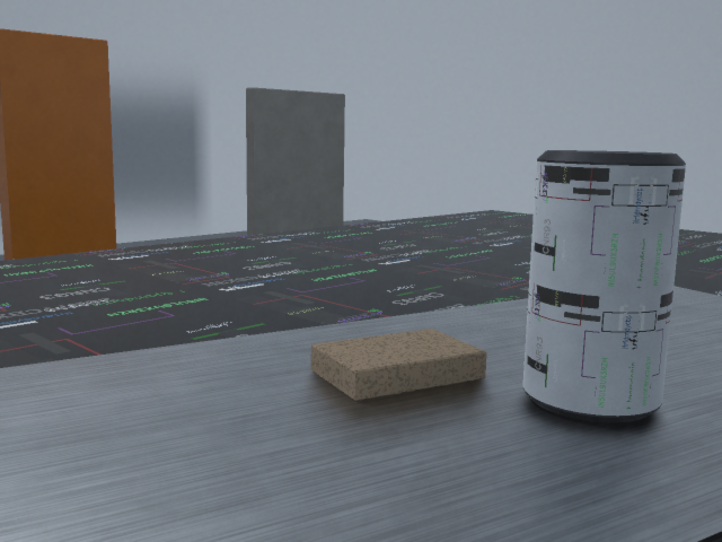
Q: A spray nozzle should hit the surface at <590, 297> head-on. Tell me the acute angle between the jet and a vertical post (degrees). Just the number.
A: 90
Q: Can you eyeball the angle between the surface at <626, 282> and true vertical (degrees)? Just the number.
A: 0
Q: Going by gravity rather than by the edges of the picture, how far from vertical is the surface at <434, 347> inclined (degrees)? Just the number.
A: 90
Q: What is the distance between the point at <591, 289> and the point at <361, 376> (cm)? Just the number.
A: 12
